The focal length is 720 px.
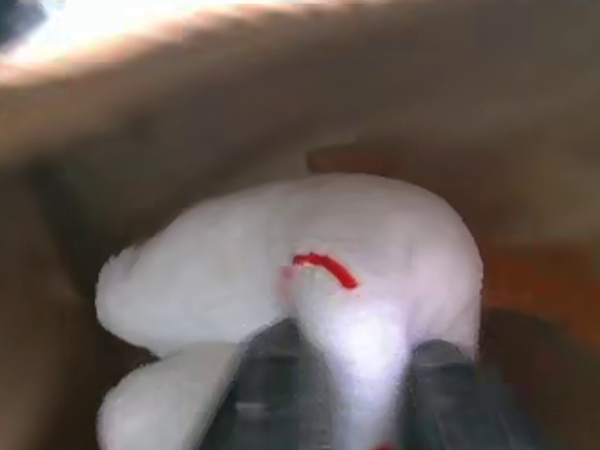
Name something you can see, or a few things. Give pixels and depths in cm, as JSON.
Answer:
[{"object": "round white plush toy", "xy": [290, 276], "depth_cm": 9.6}]

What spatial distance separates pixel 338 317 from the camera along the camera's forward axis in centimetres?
8.3

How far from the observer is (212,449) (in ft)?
0.22

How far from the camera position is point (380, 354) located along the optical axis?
0.262ft

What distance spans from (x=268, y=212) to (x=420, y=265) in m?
0.03

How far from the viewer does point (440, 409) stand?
0.237 feet

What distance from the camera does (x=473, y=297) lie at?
3.98 inches

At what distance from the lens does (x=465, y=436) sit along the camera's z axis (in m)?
0.07

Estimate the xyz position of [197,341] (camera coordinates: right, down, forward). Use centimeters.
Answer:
(-1.8, 2.1, 12.8)

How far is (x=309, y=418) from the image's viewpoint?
0.228ft

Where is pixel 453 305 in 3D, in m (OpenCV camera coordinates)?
(0.020, 0.011, 0.095)

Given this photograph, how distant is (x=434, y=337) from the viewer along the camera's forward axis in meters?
0.09
